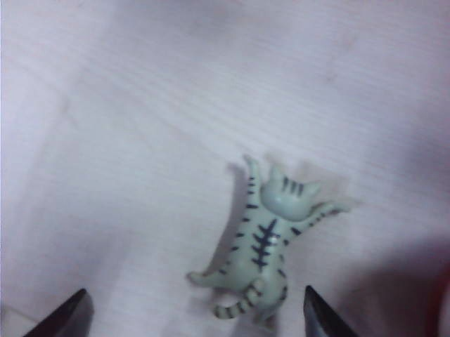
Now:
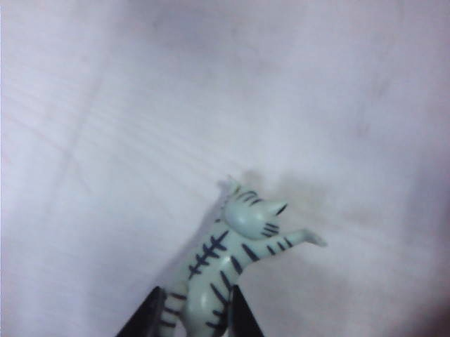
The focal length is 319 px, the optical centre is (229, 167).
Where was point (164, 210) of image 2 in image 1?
[147, 143]
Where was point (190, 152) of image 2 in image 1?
[174, 92]
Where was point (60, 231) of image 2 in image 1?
[47, 161]
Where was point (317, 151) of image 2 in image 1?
[289, 93]
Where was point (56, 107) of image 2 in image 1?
[48, 48]
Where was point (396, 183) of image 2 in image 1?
[356, 122]
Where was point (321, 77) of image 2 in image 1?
[297, 28]
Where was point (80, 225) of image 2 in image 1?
[67, 156]
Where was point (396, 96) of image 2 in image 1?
[361, 47]
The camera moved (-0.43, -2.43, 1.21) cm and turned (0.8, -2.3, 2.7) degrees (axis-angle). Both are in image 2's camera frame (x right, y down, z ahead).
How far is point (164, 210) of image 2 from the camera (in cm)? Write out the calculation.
In image 1: (147, 143)
Lens distortion: small
Without the rotation = (147, 143) rotated by (-0.8, 2.3, -2.7) degrees = (160, 151)
Shift in y = 151 - 210 = -59 px
Pixels from centre = 151 - 167 = -16 px
Depth = (focal length · move down - pixels from centre · move ahead) / shift = (319 · (-2.43) - (-16) · 1.21) / (-59) = (-775.17 - (-19.36)) / (-59) = -755.81 / (-59) = 12.8 cm
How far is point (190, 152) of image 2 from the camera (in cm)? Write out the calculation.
In image 1: (174, 92)
Lens distortion: small
Without the rotation = (174, 92) rotated by (-0.8, 2.3, -2.7) degrees = (184, 99)
Shift in y = 99 - 152 = -53 px
Pixels from centre = 99 - 167 = -68 px
Depth = (focal length · move down - pixels from centre · move ahead) / shift = (319 · (-2.43) - (-68) · 1.21) / (-53) = (-775.17 - (-82.28)) / (-53) = -692.89 / (-53) = 13.1 cm
